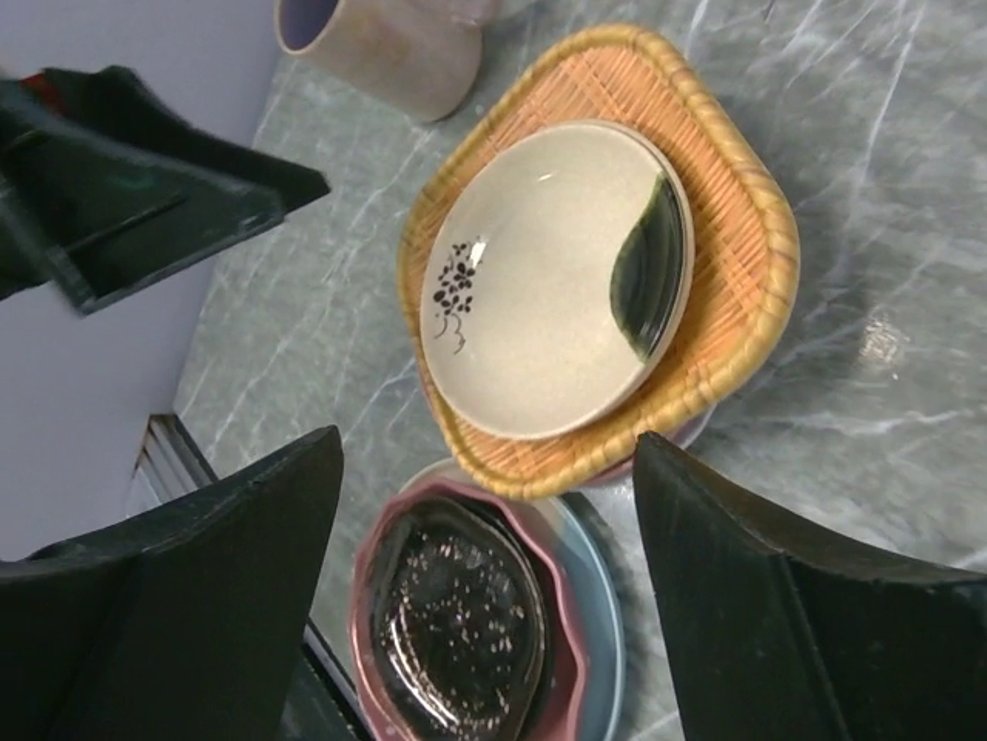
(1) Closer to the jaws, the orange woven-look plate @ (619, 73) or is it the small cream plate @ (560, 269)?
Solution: small cream plate
